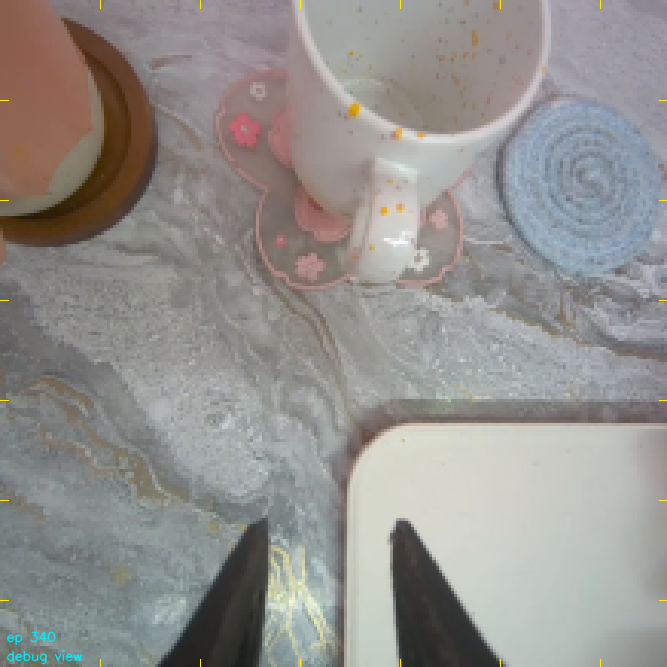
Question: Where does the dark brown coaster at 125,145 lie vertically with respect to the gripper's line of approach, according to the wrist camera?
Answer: Up 7.9 cm.

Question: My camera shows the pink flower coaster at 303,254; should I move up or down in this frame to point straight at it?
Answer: Up.

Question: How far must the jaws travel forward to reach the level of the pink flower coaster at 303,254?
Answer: Approximately 14.1 cm.

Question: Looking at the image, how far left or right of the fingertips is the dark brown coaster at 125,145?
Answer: Left 10.3 cm.

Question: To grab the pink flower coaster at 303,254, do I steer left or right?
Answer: Left.

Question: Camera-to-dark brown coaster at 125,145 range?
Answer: Approximately 19.1 cm.

